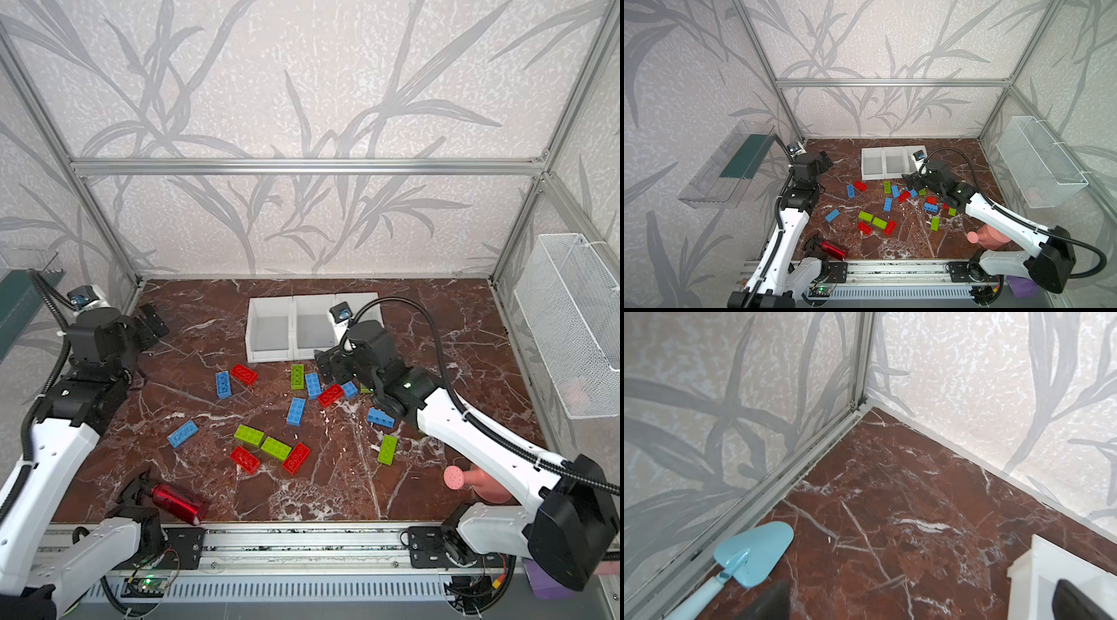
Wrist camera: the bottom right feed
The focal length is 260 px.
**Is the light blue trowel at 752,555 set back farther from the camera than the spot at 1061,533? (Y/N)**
N.

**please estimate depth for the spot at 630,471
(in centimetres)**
Approximately 32 centimetres.

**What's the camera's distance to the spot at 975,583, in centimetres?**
Approximately 41 centimetres.

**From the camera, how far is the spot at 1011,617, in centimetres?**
Approximately 36 centimetres.

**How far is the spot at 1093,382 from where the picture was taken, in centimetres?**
Approximately 37 centimetres.

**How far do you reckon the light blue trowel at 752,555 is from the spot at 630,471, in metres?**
Approximately 0.15 metres.

